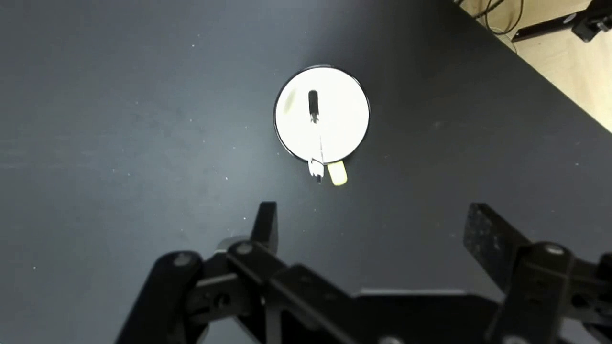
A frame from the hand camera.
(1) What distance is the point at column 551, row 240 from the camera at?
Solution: 18.7 inches
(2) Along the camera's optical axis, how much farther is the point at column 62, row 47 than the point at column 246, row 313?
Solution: 11.3 inches
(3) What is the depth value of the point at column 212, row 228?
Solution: 17.9 inches
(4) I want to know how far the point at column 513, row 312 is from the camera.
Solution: 3.1 inches
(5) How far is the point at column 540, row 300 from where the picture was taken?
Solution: 3.3 inches
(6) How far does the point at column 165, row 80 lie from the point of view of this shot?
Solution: 16.3 inches
